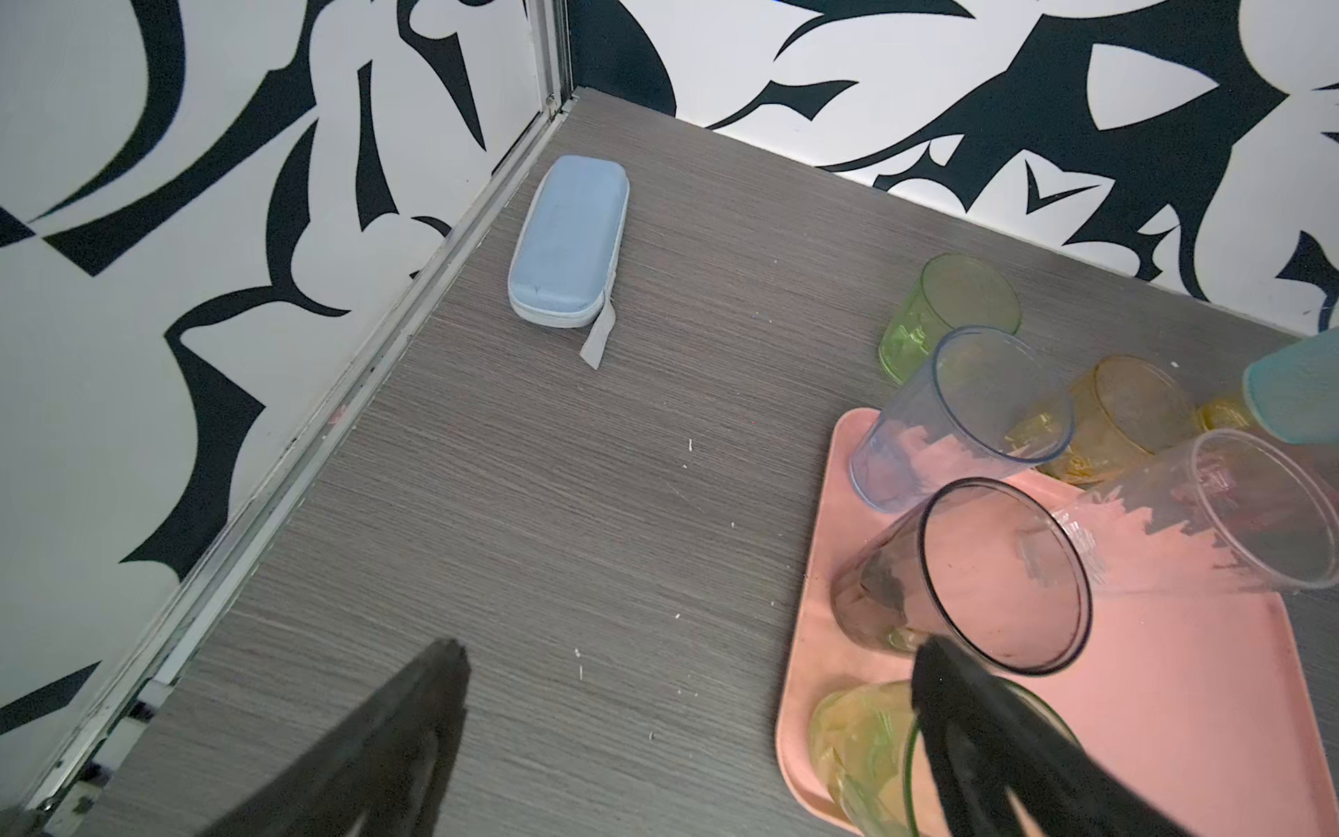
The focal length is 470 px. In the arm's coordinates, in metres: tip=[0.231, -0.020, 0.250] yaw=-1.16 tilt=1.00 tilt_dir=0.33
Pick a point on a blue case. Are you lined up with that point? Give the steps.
Blue case: at (565, 259)
Where the gripper would land if lowered straight down: (632, 684)
Offset right in the picture ≈ -0.074 m
Offset up in the picture ≈ 0.291 m
Picture right, in the arm's axes = (cos(yaw), sin(yaw)) = (cos(-1.16), sin(-1.16)) = (0.399, -0.917)
Picture up, in the arm's axes = (-sin(yaw), cos(yaw)) = (0.917, 0.399)
Move = offset right · picture right + offset up · picture up = -0.074 · (0.399, -0.917) + 0.291 · (0.917, 0.399) = (0.237, 0.184) m
Target = tip + move = (0.231, -0.020) + (0.237, 0.184) = (0.468, 0.164) m
Distance to move = √(0.237² + 0.184²) = 0.300 m
Lined up (within 0.02 m)? 0.300 ≥ 0.02, so no
